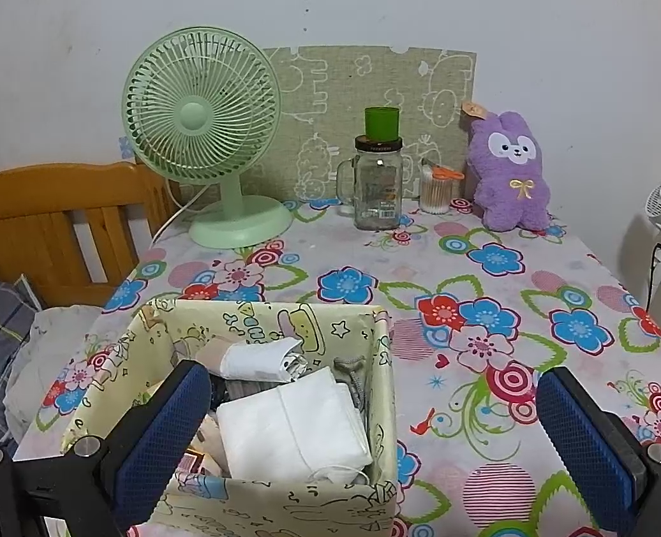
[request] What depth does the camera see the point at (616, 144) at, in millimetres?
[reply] From where the picture was taken, the point at (616, 144) is about 649 mm away.
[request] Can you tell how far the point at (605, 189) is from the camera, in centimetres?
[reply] The camera sees the point at (605, 189) at a depth of 70.2 cm.
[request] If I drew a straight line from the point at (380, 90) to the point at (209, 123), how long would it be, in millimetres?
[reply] A straight line from the point at (380, 90) to the point at (209, 123) would be 331 mm long.
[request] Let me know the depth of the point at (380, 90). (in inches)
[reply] The point at (380, 90) has a depth from the camera of 25.1 in.
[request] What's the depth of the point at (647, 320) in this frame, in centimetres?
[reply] The point at (647, 320) lies at roughly 37.6 cm from the camera.
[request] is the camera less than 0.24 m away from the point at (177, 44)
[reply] nope
